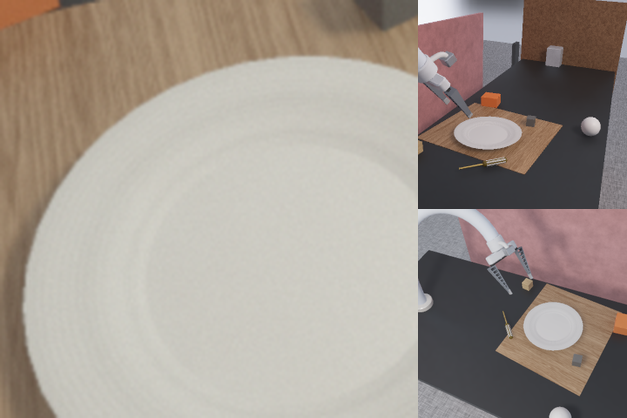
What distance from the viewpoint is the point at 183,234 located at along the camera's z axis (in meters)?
0.344

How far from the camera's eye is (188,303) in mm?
323

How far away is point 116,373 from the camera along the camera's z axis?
0.997 feet

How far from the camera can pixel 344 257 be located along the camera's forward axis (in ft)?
1.052

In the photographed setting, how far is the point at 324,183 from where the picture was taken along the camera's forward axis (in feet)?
1.132
